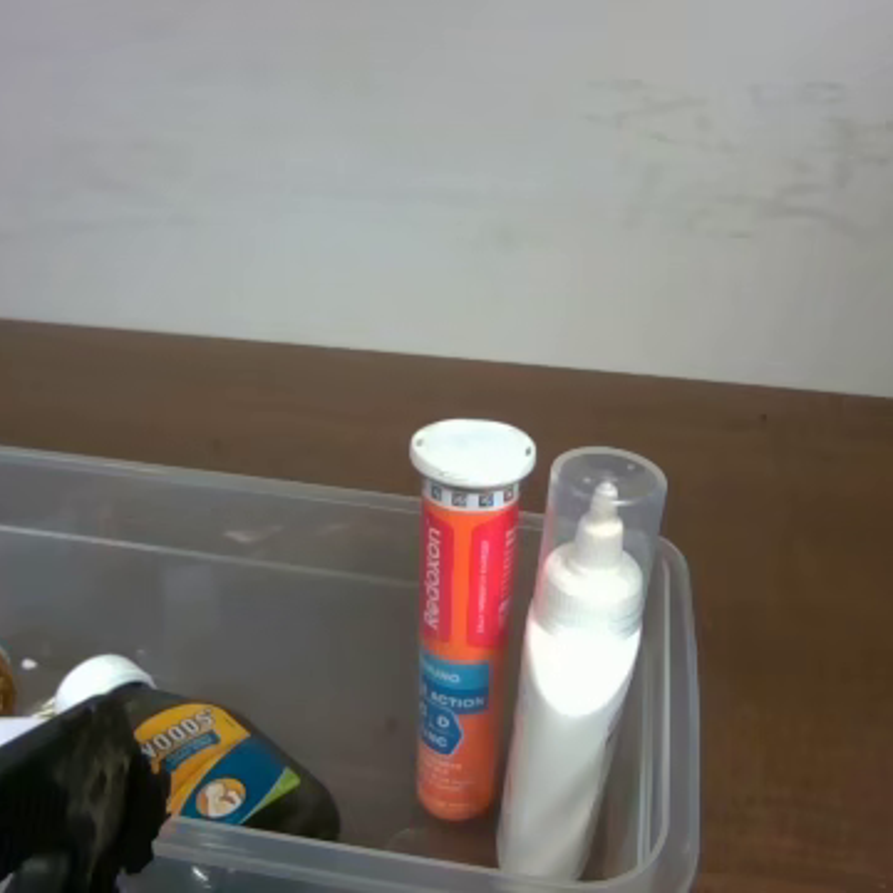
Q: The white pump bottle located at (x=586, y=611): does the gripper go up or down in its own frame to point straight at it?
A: Down.
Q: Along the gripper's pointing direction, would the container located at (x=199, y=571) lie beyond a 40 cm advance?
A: No.
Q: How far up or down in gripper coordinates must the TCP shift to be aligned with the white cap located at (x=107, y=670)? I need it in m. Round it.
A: 0.12 m down.
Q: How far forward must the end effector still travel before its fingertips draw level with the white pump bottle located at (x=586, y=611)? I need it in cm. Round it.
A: Roughly 10 cm.
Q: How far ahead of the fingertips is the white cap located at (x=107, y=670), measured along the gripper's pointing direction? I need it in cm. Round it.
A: Roughly 15 cm.
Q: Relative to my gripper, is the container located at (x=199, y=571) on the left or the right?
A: Left.
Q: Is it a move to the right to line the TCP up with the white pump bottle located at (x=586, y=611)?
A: Yes.
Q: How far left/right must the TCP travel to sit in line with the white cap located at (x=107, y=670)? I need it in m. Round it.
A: 0.15 m left.
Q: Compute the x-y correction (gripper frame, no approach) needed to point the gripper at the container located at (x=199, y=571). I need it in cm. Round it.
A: 12 cm left, 10 cm down.
